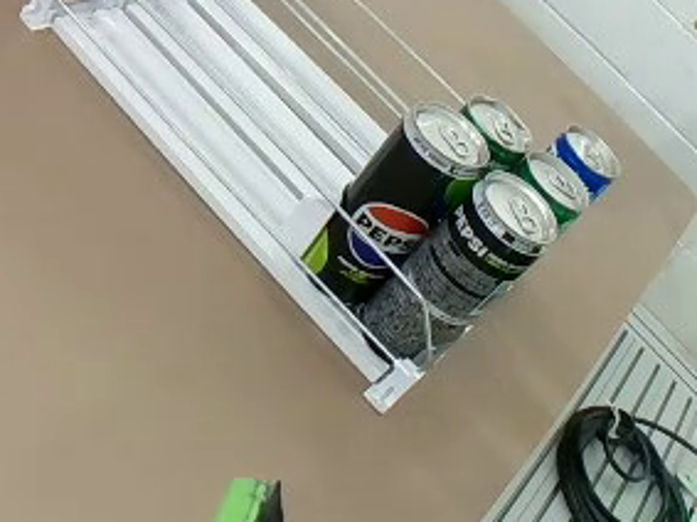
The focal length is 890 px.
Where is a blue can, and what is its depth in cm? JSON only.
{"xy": [580, 148], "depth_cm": 61.8}
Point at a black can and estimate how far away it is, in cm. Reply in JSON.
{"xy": [427, 166], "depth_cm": 49.8}
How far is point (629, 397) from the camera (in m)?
0.976
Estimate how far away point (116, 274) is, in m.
0.496
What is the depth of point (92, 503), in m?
0.395
